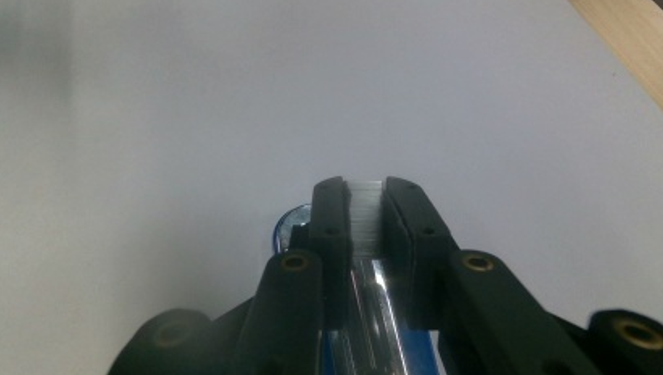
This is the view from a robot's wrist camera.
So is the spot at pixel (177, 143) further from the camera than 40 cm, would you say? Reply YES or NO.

NO

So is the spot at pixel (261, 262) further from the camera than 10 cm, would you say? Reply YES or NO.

YES

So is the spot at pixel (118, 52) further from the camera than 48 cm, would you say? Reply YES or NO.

NO

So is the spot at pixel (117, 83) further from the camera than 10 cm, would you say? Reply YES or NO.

YES

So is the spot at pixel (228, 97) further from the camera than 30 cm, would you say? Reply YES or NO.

NO

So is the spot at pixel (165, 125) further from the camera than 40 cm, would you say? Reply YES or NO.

NO

